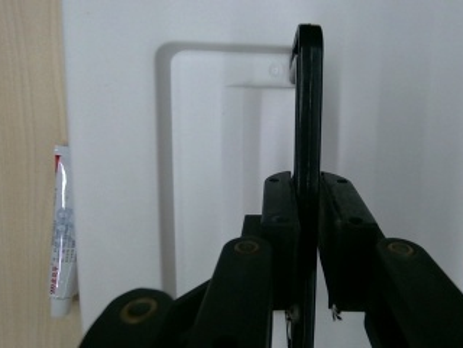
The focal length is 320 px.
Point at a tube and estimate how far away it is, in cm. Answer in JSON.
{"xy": [62, 260], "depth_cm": 24.3}
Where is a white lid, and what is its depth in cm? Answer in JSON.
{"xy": [61, 303], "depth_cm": 25.6}
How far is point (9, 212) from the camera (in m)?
0.250
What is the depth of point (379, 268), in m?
0.069
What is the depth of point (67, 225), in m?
0.243
